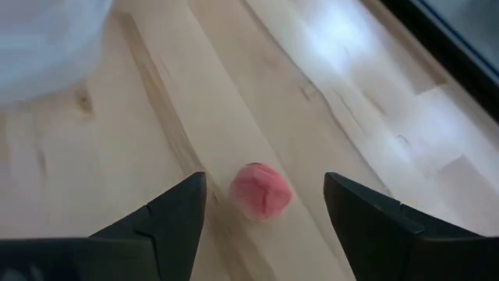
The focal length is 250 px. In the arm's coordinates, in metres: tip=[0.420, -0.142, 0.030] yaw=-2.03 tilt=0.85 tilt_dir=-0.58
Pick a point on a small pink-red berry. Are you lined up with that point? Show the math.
Small pink-red berry: pixel (261, 192)
Spot straight below the gripper: (267, 190)
Gap right in the image ~ -0.003 m
Gap up in the image ~ -0.001 m
Image right, in the arm's axes = (cos(yaw), sin(yaw)) = (cos(-2.03), sin(-2.03)) = (-0.443, -0.896)
Image up, in the arm's axes = (-sin(yaw), cos(yaw)) = (0.896, -0.443)
Move = gap right * image right + gap up * image up = -0.003 * (-0.443, -0.896) + (-0.001) * (0.896, -0.443) = (0.000, 0.003) m
New position = tip + move = (0.420, -0.142) + (0.000, 0.003) = (0.420, -0.139) m
Length of the move = sqrt(0.000**2 + 0.003**2) = 0.003 m
Lined up (within 0.02 m)? 0.003 < 0.02, so yes
